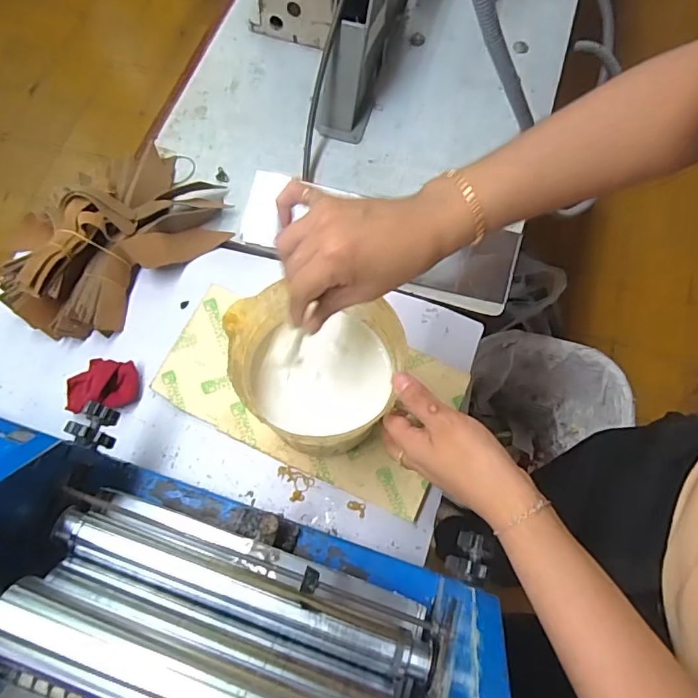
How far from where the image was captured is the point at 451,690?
334mm

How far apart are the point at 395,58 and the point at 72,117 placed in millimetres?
1545

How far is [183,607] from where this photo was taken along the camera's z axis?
0.381 m

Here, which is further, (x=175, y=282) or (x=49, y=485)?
(x=175, y=282)

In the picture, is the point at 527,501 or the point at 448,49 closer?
the point at 527,501

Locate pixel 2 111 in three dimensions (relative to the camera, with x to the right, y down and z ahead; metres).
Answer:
(-1.169, -0.800, 1.676)

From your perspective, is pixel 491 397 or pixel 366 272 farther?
pixel 491 397

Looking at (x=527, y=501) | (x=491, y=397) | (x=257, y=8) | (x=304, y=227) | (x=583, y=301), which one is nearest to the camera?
(x=527, y=501)

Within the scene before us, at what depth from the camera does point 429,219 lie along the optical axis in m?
0.333

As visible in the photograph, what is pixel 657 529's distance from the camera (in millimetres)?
369

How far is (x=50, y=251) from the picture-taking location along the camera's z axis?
0.520 meters

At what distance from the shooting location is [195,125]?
2.257 ft

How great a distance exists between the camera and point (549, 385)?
1.176 metres

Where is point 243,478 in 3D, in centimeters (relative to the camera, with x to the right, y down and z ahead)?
(-11.1, 13.7, 52.5)

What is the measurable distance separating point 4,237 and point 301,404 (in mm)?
1543

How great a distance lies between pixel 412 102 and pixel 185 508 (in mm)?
607

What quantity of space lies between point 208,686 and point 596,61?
96.7cm

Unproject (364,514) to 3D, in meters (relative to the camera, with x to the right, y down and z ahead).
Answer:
(0.015, 0.169, 0.512)

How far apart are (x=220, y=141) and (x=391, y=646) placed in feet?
2.044

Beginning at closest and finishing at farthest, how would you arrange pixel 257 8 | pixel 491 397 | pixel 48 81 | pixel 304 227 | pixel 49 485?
pixel 304 227 < pixel 49 485 < pixel 257 8 < pixel 491 397 < pixel 48 81

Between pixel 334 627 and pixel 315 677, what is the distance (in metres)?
0.035

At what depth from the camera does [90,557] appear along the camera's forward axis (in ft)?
1.297

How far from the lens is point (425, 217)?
13.15 inches
